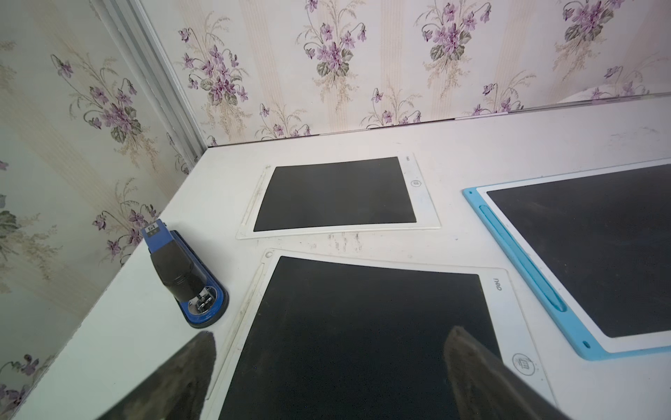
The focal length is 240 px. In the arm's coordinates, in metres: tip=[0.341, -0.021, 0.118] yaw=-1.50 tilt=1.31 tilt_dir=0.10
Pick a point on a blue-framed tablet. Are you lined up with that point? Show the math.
Blue-framed tablet: at (581, 228)
Spot straight below the gripper: (352, 404)
Offset right in the image ≈ 0.246 m
Offset up in the image ≈ 0.129 m
Image right, in the arm's axes = (cos(yaw), sin(yaw)) = (cos(-1.50), sin(-1.50)) = (0.071, -0.997)
Image up, in the arm's axes = (-sin(yaw), cos(yaw)) = (0.997, 0.071)
Move = offset right × image right + offset up × image up = 0.246 × (0.071, -0.997) + 0.129 × (0.997, 0.071) = (0.146, -0.236) m
New position = tip + move = (0.341, -0.021) + (0.146, -0.236) = (0.487, -0.257) m
Length of the move = √(0.146² + (-0.236)²) = 0.278 m
Lined up (within 0.02 m)? 0.278 ≥ 0.02, so no
